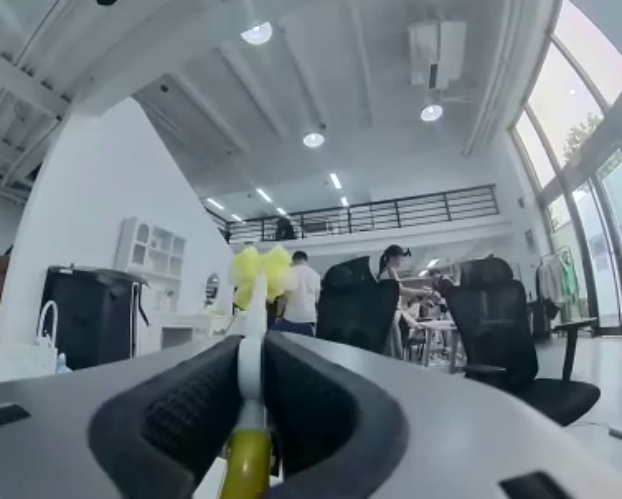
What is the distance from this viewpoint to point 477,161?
17.258ft

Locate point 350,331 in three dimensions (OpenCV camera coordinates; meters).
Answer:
(0.192, 0.387, 1.196)

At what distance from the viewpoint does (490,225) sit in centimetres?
497.2

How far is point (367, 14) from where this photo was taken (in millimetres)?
2952

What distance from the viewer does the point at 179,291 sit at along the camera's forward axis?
3.27 meters

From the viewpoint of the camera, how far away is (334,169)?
5928 mm

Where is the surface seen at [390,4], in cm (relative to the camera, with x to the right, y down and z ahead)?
(144.0, -364.3, 277.4)

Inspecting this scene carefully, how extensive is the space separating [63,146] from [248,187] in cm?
532.5

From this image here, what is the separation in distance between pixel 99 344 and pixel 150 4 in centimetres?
214.2

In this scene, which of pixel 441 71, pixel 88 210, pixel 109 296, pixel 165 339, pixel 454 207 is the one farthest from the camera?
pixel 454 207

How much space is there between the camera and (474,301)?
1.30 meters

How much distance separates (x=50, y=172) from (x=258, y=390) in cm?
212.3

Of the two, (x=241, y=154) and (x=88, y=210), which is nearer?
(x=88, y=210)

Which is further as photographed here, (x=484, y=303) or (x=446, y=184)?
(x=446, y=184)

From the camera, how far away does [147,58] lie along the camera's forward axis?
3.433 feet

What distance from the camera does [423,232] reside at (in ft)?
17.50

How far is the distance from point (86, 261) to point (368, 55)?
17.360ft

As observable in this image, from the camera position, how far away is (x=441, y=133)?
5.32 metres

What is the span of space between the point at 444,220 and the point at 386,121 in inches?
100.56

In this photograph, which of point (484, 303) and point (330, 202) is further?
point (330, 202)

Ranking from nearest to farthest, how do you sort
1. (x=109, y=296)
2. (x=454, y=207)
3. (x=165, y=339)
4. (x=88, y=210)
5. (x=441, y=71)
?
(x=109, y=296) < (x=88, y=210) < (x=165, y=339) < (x=441, y=71) < (x=454, y=207)

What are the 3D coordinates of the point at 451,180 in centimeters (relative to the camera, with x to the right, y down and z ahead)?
(326.2, -145.9, 540.9)

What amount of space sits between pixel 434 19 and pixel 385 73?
135.2 centimetres
